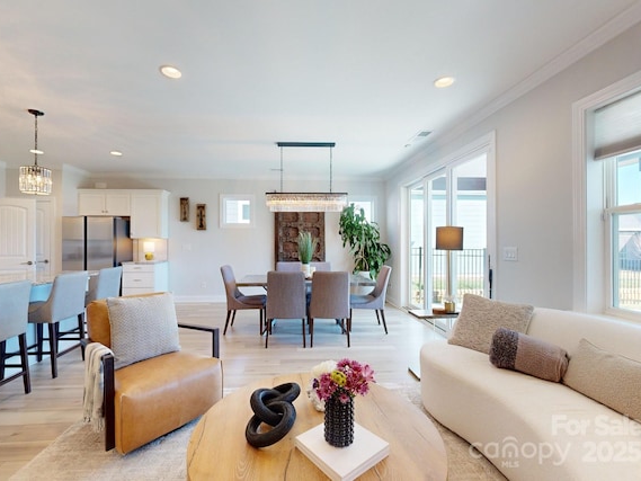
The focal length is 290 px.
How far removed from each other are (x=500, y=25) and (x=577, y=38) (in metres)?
0.60

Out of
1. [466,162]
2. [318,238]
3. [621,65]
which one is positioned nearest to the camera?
[621,65]

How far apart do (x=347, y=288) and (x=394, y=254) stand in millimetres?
2525

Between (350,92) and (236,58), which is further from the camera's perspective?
(350,92)

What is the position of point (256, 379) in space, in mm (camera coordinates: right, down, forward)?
(-603, 1284, 2648)

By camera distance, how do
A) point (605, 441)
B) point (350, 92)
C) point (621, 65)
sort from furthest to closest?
point (350, 92) > point (621, 65) > point (605, 441)

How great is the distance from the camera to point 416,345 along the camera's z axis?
352 cm

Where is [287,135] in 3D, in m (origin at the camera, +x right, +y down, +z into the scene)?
(-0.43, -1.34, 3.68)

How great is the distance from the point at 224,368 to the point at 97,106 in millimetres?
2920

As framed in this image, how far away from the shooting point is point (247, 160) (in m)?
4.72

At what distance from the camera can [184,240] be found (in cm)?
578

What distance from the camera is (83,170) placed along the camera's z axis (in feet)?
17.2

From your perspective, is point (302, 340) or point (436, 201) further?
point (436, 201)

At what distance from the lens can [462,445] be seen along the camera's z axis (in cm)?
182

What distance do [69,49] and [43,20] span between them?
27cm

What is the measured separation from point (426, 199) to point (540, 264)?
7.07 ft

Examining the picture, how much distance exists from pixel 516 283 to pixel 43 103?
15.7ft

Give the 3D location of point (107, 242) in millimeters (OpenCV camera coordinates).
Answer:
(-3773, 40, 4922)

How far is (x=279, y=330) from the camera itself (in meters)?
4.08

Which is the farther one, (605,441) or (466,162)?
(466,162)

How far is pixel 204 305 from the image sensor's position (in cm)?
544

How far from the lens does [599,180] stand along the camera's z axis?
2.11 m

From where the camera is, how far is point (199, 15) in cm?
168
